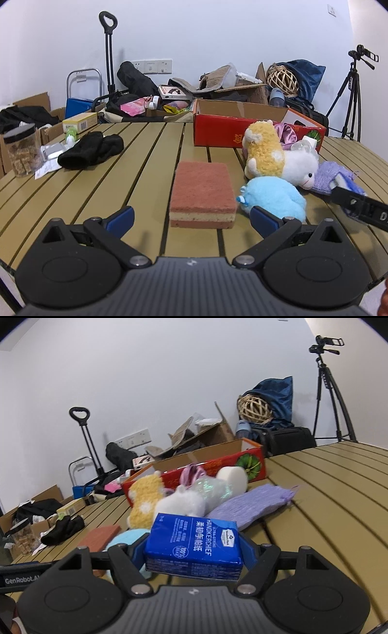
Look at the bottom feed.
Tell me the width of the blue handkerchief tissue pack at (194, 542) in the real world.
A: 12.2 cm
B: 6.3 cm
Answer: B
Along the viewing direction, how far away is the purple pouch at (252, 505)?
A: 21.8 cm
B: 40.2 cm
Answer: A
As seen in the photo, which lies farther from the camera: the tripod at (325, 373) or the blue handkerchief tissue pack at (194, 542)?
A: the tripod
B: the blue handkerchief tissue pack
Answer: A
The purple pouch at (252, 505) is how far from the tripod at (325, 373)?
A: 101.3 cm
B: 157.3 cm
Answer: A
